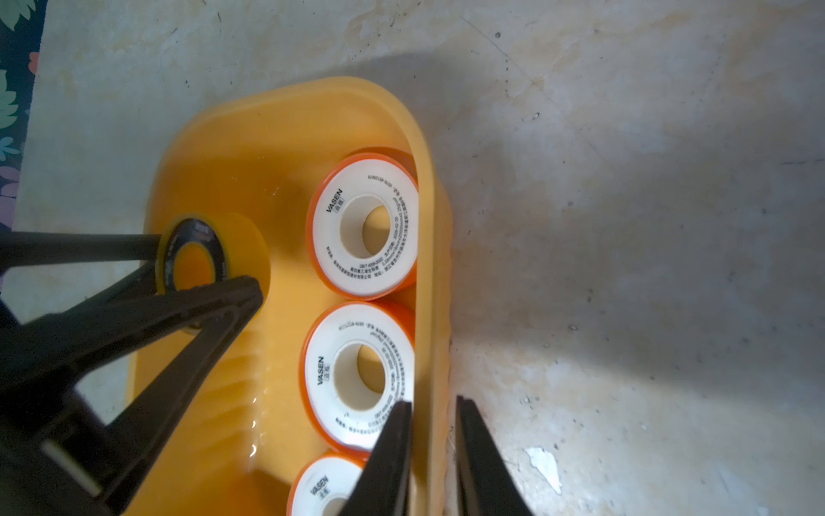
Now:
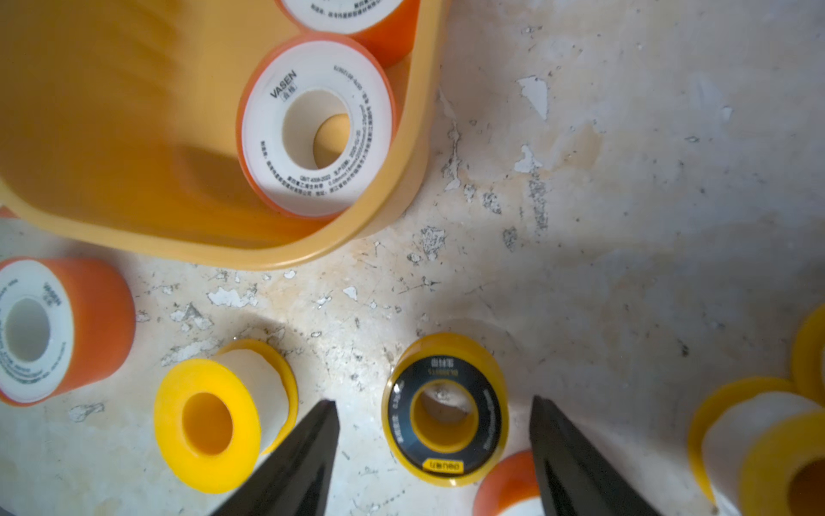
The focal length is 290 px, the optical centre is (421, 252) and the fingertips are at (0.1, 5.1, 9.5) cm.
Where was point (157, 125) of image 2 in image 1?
[233, 465]
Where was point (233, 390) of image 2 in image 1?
out of view
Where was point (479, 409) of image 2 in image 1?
out of view
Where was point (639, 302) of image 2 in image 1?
out of view
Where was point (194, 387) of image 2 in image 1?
out of view
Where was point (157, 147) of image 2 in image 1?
[233, 488]
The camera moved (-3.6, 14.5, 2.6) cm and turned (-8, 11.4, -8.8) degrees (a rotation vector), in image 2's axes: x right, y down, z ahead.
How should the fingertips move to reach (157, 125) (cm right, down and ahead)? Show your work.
Same point in image 1: (233, 465)
Lens distortion: small, but non-square pixels can throw off triangulation
Depth ≈ 14.4 cm
Right of the camera ≈ -13.2 cm
Down from the camera ≈ -5.9 cm
From the fingertips = (right, down, depth) - fingertips = (-13.2, -5.9, 14.4) - (0.1, 5.1, 9.5) = (-13.3, -11.0, 4.9) cm
Is that point where the fingertips would close? no
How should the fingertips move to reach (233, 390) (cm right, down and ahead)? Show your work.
Same point in image 1: out of view, so can't triangulate
Depth ≈ 12.6 cm
Right of the camera ≈ -8.3 cm
Down from the camera ≈ 5.6 cm
From the fingertips = (right, down, depth) - fingertips = (-8.3, 5.6, 12.6) - (0.1, 5.1, 9.5) = (-8.4, 0.5, 3.1) cm
Is that point where the fingertips would close? no
